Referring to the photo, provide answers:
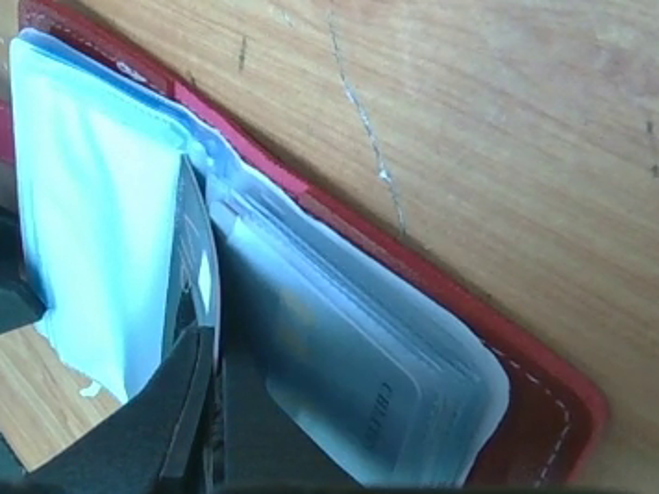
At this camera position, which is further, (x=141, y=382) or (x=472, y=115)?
(x=141, y=382)

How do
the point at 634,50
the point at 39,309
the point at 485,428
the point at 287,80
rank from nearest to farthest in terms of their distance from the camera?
the point at 634,50
the point at 485,428
the point at 287,80
the point at 39,309

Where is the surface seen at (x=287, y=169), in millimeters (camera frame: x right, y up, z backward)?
(-8, 14, -141)

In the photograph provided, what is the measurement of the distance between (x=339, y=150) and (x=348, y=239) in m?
0.015

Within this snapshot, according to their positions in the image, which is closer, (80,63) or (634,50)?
(634,50)

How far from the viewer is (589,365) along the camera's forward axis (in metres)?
0.109

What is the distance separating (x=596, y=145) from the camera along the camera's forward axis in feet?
0.322

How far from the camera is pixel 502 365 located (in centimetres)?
11.4

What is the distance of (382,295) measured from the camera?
125mm

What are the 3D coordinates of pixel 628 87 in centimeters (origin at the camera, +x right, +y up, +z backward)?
(3.3, 1.8, -9.3)

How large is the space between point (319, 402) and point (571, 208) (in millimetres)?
54

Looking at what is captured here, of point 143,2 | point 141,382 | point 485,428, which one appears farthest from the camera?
point 141,382

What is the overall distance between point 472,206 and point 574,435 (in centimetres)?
3.4

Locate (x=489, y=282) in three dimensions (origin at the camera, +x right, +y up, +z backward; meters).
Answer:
(0.023, -0.005, -0.117)

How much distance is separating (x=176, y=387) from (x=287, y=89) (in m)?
0.056

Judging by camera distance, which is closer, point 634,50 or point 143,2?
point 634,50

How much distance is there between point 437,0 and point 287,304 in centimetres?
5.5

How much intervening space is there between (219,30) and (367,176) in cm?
4.2

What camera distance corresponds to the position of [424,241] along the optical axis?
0.406ft

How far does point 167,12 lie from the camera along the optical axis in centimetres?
15.6

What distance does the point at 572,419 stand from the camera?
110mm

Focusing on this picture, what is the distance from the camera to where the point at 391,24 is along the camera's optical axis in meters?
0.115

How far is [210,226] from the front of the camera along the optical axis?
14.6cm
